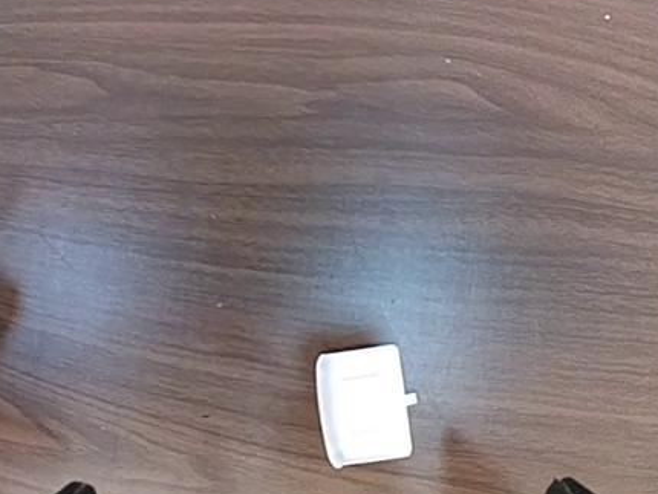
Q: Estimate depth: the spot at (253, 6). Answer in cm.
A: about 25.9 centimetres
Q: Could you estimate how far the spot at (360, 152) is from the camera (cm)?
A: about 23.7 centimetres
Q: For my depth test, please say which of the spot at (237, 367) and the spot at (222, 8) is the farther object.
A: the spot at (222, 8)
Q: what is distance between the spot at (273, 214) and the spot at (77, 315)
Answer in cm.
A: about 10.9 centimetres
Q: Tell me the distance between the spot at (222, 8) and the spot at (253, 6). Answer in cm.
A: about 1.7 centimetres
Q: Under 30 centimetres from the camera, the spot at (273, 214)?
A: yes
Q: Between the spot at (237, 367) and the spot at (308, 461), how far is it (cm)?
A: about 5.1 centimetres
